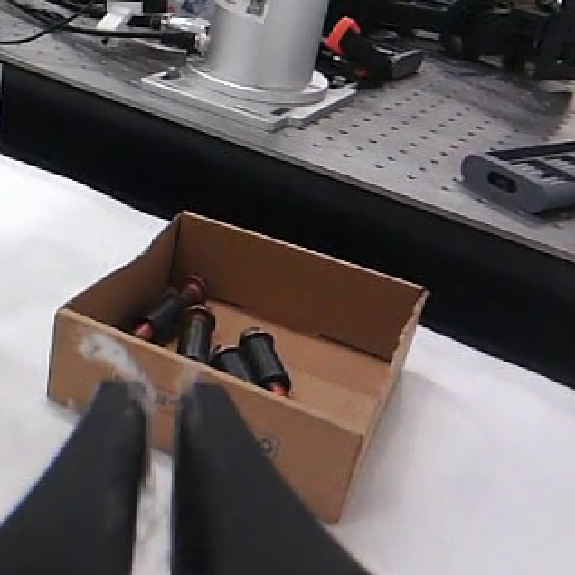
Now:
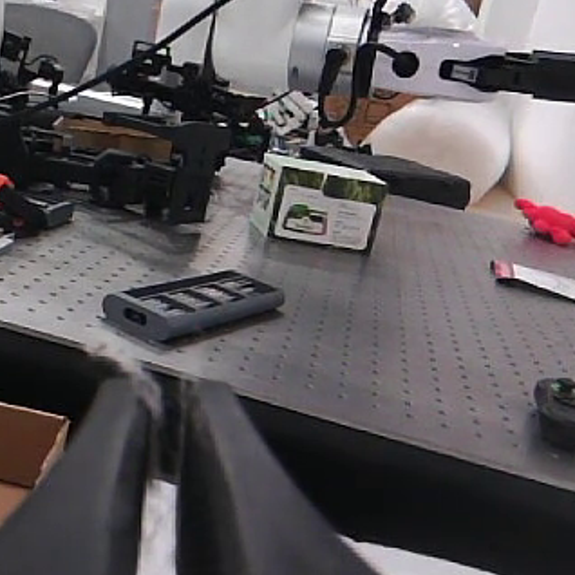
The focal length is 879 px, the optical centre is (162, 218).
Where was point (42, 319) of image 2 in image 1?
[391, 177]
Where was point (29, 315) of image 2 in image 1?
[377, 172]
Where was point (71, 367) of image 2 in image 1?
[424, 233]
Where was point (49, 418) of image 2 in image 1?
[406, 287]
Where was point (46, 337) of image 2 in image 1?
[395, 197]
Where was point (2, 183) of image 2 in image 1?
[348, 27]
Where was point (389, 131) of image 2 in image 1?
out of view
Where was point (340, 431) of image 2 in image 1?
out of view
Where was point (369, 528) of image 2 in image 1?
out of view
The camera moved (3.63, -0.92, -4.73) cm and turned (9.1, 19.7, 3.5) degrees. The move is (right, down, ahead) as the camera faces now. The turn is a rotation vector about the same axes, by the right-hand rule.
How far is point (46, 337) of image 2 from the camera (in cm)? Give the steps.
In image 1: (395, 197)
Lens distortion: small
With the camera's turn undone = (395, 197) rotated by (-9.1, -19.7, -3.5) degrees = (90, 332)
Disparity in x = 90 - 46 = 44 px
Pixels from centre = 90 - 162 = -72 px
Depth = (focal length × move right - pixels from centre × move ahead) / disparity = (879 × 3.63 - (-72) × (-4.73)) / 44 = (3190.77 - 340.56) / 44 = 2850.21 / 44 = 64.8 cm
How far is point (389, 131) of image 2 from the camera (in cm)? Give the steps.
In image 1: out of view, so can't triangulate
Depth ≈ 218.3 cm
